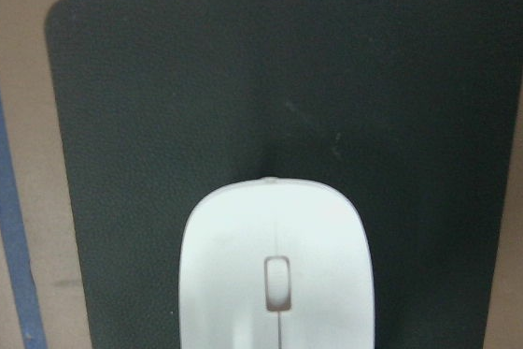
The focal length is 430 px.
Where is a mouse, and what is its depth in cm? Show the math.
Location: (278, 303)
Endpoints: (179, 308), (374, 308)
Size in the image = 374 - 179 = 195 px
Real size: about 5.8 cm
Depth = focal length * real size / size in the image = 430 * 5.8 / 195 = 12.8 cm
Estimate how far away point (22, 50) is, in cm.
15.3
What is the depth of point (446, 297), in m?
0.174
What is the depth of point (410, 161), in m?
0.159
